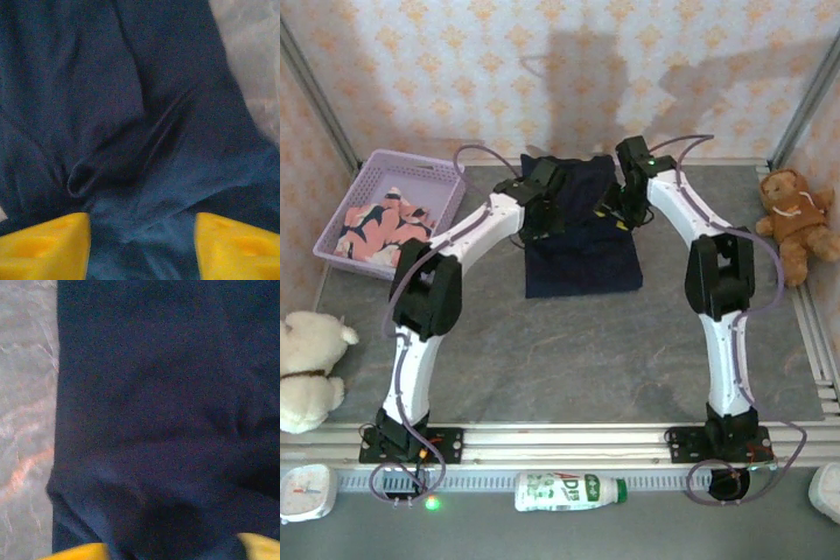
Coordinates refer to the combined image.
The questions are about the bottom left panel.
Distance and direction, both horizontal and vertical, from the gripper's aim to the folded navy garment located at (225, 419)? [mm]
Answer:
The planar move that aligns the end effector with the folded navy garment located at (225, 419) is 32 mm right and 18 mm up.
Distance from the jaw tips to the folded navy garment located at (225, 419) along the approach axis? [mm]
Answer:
Moving straight along its axis, the tool tip reaches the level of the folded navy garment located at (225, 419) after 81 mm.
